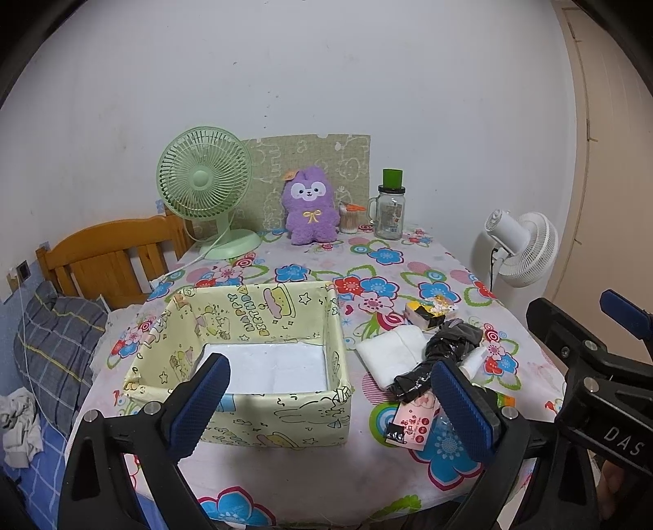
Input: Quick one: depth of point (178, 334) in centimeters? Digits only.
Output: 25.2
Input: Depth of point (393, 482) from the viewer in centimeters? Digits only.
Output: 17.0
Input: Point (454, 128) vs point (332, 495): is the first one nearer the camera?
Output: No.
